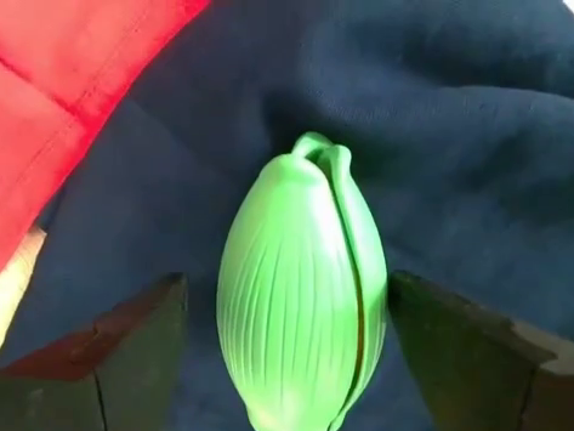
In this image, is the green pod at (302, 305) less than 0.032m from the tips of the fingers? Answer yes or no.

Yes.

